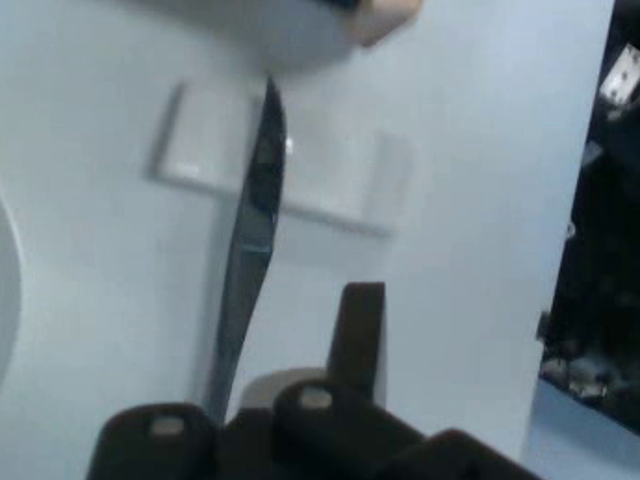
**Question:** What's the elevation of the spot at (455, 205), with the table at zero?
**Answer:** 0.0 centimeters.

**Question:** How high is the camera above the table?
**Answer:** 47.4 centimeters.

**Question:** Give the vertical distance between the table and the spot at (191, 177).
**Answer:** 1.9 centimeters.

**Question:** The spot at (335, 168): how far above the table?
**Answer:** 1.6 centimeters.

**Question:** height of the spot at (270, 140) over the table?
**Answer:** 2.6 centimeters.

